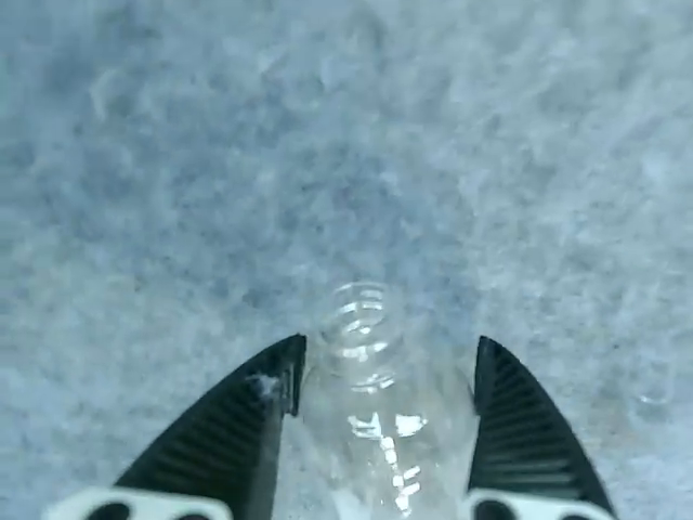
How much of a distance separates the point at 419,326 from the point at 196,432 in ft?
0.193

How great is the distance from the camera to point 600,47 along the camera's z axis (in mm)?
88

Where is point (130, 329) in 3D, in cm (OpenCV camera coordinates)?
(-6.2, 1.9, 13.3)

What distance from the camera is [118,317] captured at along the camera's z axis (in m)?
0.131

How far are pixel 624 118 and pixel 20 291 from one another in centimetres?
14.8

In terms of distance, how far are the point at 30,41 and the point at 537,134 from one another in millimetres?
101

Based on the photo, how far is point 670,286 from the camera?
4.41 inches

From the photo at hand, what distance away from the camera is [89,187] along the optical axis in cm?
11.1

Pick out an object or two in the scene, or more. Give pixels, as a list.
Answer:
- clear bottle (369, 434)

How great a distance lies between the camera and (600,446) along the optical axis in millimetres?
144

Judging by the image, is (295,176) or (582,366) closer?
(295,176)

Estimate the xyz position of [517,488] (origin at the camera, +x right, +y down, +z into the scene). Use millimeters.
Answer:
(26, 37, 79)

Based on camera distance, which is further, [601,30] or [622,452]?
[622,452]

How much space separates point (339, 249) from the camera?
0.374ft

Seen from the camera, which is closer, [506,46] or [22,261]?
[506,46]

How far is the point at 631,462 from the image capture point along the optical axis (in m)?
0.147

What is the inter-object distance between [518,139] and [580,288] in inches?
1.58

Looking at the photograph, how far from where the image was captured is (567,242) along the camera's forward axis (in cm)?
10.8
